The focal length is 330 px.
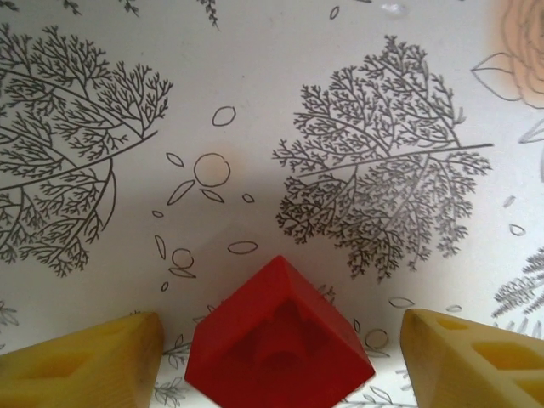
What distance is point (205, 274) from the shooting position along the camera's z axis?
3.61 inches

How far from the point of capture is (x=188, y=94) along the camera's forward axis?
79 millimetres

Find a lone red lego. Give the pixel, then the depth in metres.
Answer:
(280, 340), 0.072 metres

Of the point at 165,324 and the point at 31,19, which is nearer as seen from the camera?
the point at 31,19

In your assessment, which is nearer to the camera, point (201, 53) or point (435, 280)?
point (201, 53)

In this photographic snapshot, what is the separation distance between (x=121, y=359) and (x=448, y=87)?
10.2 cm

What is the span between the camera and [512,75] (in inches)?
3.35

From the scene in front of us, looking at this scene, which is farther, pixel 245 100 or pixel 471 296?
pixel 471 296

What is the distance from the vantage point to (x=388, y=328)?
10.2 centimetres

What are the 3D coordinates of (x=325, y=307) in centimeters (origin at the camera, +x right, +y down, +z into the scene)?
(1.3, 2.7, 8.6)

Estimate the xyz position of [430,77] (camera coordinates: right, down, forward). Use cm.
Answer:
(4.0, -3.2, 8.4)

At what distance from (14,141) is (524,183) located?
0.442ft

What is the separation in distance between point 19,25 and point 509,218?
0.441 ft

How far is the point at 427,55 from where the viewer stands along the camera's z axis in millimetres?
82

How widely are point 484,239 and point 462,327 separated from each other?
33mm

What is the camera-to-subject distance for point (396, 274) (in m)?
0.10

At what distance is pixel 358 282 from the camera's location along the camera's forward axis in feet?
0.32

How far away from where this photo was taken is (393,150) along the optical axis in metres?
0.09
